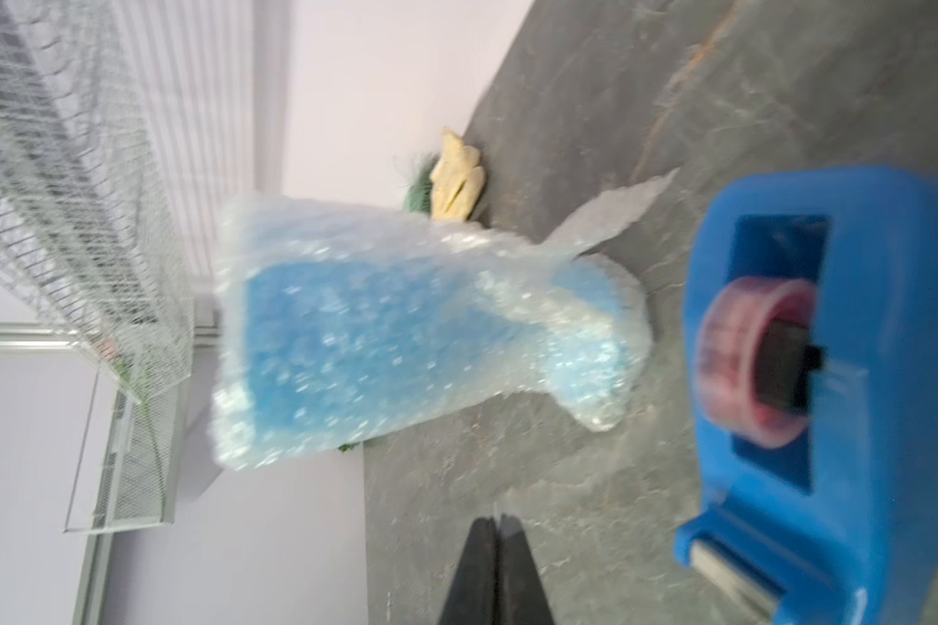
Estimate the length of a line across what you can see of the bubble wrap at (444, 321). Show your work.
Physical span ≈ 16.4 cm
Opposite edges: (221, 334), (645, 310)
Apparent span = sqrt((645 - 221)^2 + (334 - 310)^2) = 425 px
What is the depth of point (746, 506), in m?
0.130
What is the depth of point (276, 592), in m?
0.723
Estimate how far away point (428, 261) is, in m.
0.149
